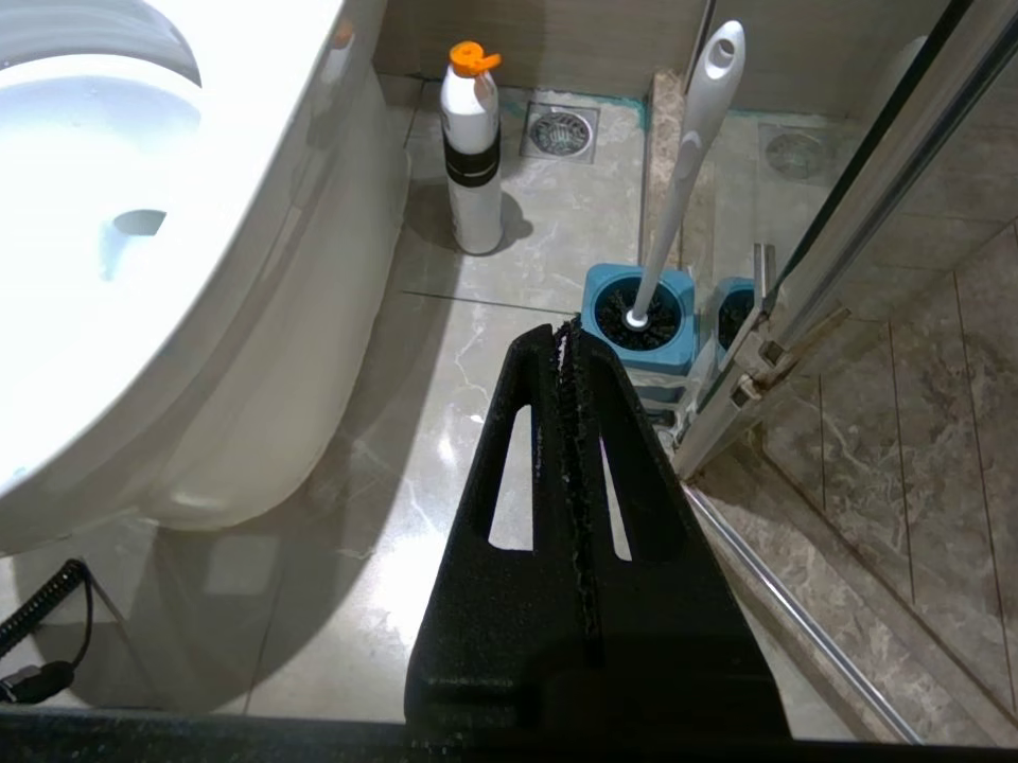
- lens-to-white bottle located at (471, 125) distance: 64.5 cm
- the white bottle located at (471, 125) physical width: 5.4 cm
